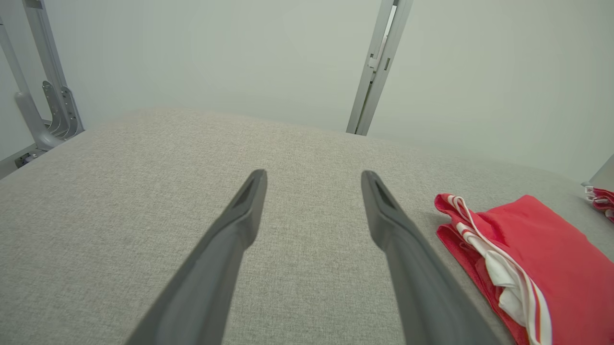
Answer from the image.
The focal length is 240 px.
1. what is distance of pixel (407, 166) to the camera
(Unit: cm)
~40.1 cm
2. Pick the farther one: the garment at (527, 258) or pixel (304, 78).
pixel (304, 78)
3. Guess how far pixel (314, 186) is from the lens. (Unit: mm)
~309 mm
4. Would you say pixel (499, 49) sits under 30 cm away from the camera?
no
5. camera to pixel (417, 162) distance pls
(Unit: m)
~0.418 m
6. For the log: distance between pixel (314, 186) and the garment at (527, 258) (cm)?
~23.6 cm
